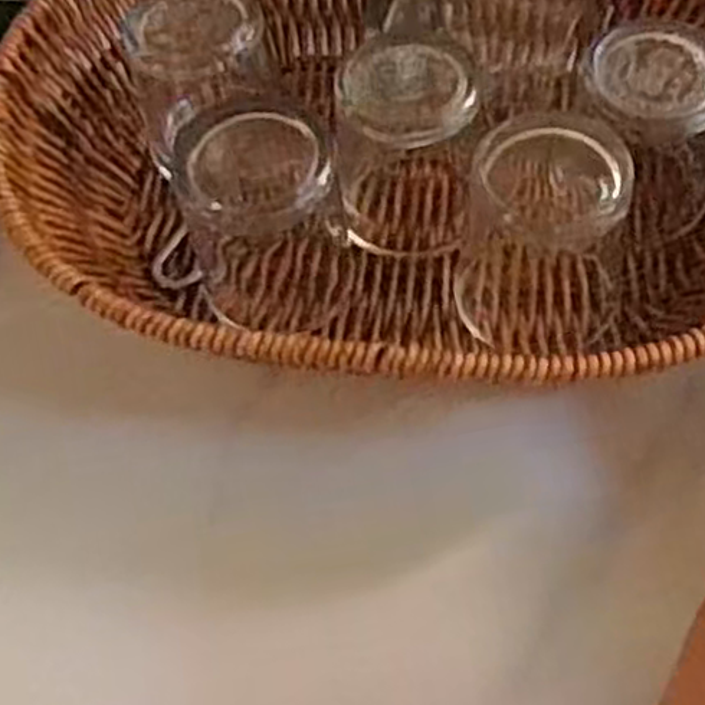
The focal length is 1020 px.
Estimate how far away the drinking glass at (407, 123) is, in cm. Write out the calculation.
Endpoints: (407, 40), (407, 258)
Real span ≈ 7.4 cm
Span in pixels = 258 − 40 = 218 px
Distance = focal length × real span ÷ span in pixels = 1020 × 7.4 ÷ 218 = 34.6 cm
